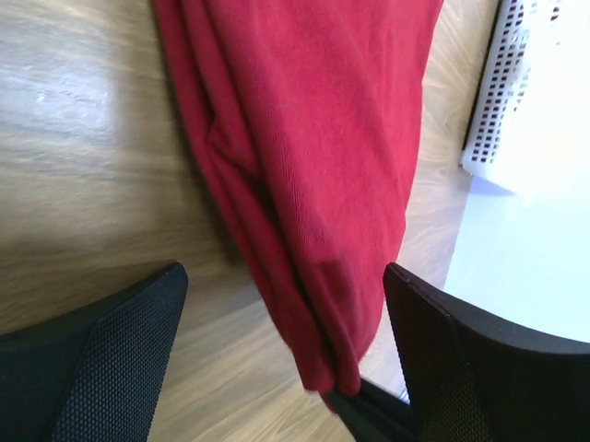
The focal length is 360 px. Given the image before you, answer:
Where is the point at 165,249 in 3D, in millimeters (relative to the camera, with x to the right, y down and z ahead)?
(-52, 9, 143)

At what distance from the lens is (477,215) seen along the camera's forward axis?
2.465ft

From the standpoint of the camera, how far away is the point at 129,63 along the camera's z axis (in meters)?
0.11

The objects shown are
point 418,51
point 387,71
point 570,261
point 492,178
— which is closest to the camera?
point 387,71

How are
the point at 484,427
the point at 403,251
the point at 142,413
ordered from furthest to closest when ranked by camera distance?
the point at 403,251
the point at 142,413
the point at 484,427

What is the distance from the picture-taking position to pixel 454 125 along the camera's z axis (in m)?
0.47

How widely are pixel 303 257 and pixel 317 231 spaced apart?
1.1 cm

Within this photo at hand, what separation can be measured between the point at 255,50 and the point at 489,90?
1.709ft

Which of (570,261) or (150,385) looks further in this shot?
(570,261)

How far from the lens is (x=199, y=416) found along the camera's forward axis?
18.8 centimetres

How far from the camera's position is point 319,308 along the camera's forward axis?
5.14 inches

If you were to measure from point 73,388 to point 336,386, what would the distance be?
0.315 feet

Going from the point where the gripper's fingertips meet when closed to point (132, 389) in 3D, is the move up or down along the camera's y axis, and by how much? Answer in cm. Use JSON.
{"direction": "down", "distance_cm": 2.8}

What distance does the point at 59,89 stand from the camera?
0.327 feet

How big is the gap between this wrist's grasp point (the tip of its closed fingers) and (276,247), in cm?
2.3

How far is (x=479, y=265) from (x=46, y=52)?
81.0 centimetres

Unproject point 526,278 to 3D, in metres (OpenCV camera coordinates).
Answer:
(0.456, 0.106, 0.711)

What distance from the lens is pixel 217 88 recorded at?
116mm

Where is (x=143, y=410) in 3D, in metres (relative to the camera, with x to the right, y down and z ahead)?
(-0.047, 0.056, 0.109)

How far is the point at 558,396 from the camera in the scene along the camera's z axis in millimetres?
53

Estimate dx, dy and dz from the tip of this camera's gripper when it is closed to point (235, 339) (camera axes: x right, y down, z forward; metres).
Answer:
(-0.028, 0.044, 0.048)

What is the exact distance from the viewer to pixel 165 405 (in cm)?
16.5

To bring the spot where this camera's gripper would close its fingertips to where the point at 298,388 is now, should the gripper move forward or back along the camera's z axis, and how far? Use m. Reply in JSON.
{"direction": "forward", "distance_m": 0.131}

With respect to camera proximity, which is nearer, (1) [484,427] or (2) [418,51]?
(1) [484,427]

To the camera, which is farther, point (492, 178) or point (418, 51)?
point (492, 178)

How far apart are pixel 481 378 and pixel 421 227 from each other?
0.42m
